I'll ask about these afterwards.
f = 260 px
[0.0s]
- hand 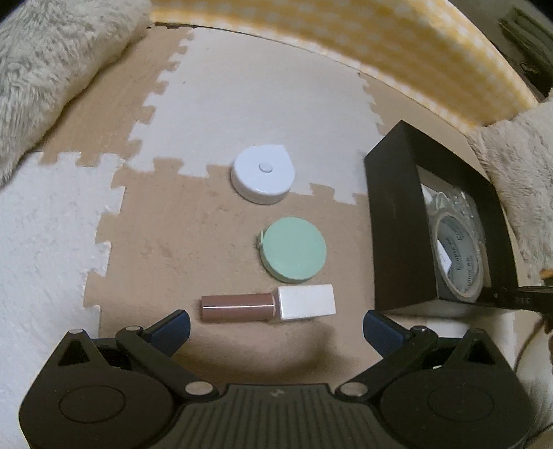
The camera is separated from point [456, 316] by 22.7 centimetres.
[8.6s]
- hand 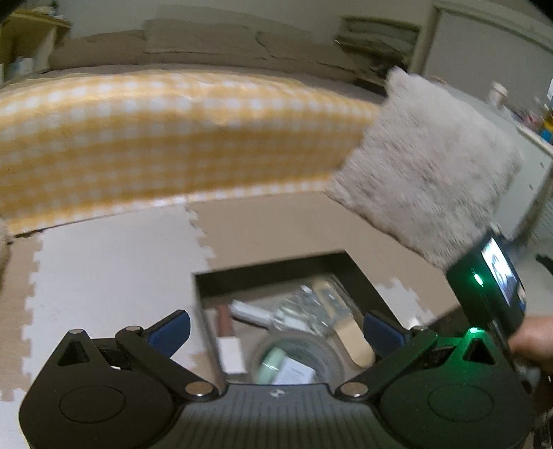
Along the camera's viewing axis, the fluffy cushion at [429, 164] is 44.8 centimetres out.
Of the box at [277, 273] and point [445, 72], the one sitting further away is point [445, 72].
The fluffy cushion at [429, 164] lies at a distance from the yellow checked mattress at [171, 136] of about 46.5 centimetres.
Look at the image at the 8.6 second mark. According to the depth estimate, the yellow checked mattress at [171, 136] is 36.0 centimetres from the camera.
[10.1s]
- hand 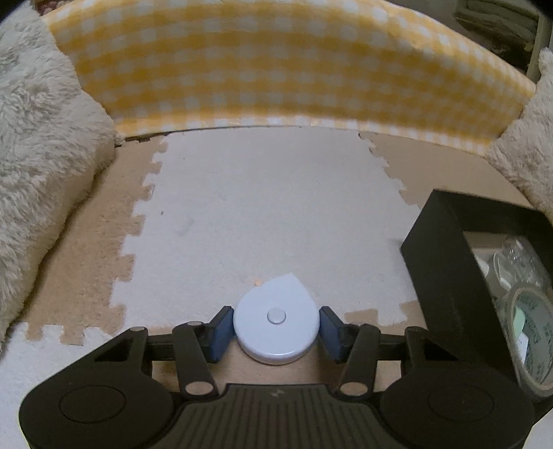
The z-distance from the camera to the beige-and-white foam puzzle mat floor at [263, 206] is 24.6 centimetres.
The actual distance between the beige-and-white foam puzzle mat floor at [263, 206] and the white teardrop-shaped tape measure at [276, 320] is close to 12.6 centimetres.
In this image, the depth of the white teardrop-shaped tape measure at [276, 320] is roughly 14.3 centimetres.
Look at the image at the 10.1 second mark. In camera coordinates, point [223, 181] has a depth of 26.9 centimetres.
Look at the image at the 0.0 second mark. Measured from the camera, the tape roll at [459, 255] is 23.2 centimetres away.
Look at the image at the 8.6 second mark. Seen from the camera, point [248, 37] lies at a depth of 142.6 centimetres.
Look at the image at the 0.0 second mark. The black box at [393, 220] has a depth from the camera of 21.5 centimetres.
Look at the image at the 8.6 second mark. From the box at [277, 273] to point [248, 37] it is 174.4 centimetres.
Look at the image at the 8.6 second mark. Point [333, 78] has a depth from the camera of 167.8 centimetres.
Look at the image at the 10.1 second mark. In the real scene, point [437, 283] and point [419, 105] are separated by 32.9 centimetres, point to point.
